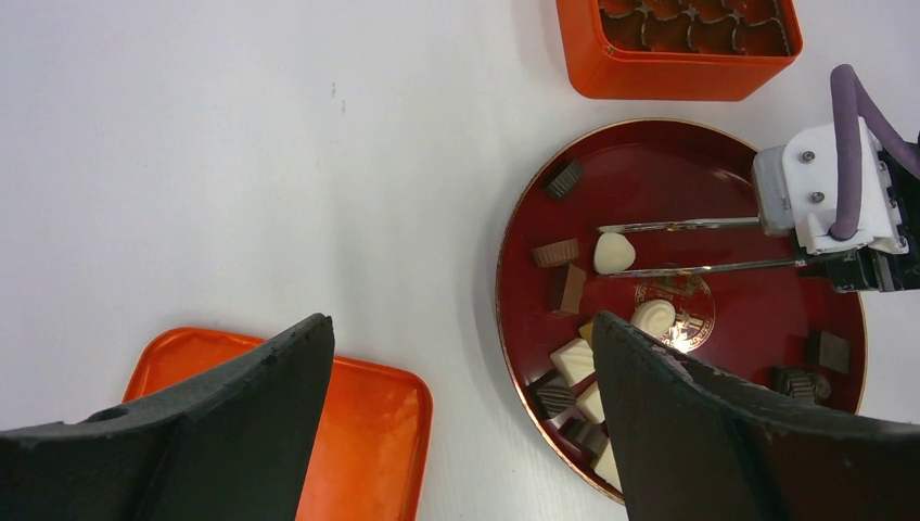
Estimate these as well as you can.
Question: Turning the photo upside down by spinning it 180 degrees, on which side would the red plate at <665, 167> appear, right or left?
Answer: left

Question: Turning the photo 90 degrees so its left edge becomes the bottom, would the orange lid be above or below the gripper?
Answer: below

